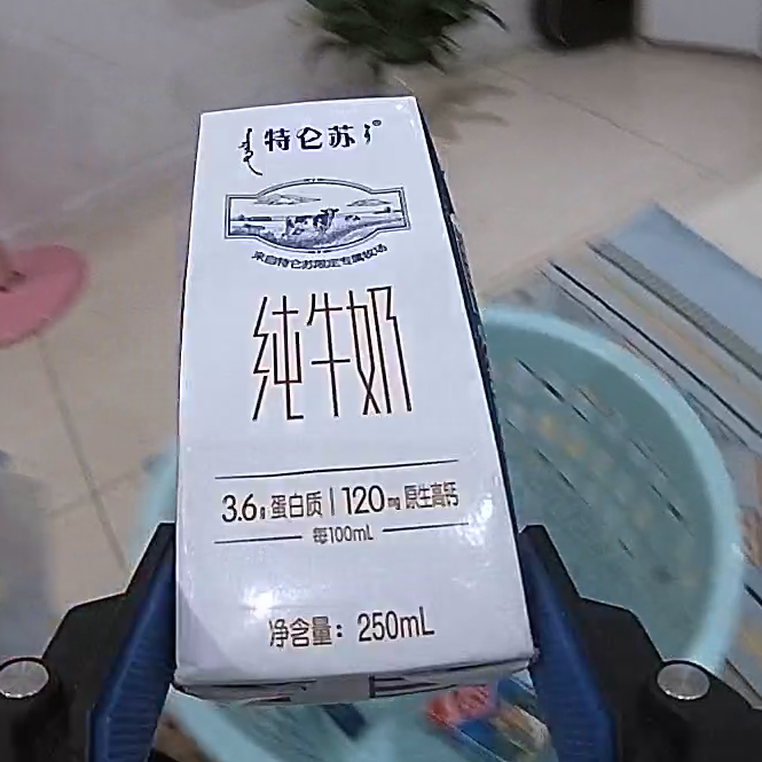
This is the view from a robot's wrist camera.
**For my lab report, what is the width of the milk carton? Report lengths in metres. Number only.**
0.054

**What depth does the camera see the milk carton at? Report lengths in metres. Number only.**
0.119

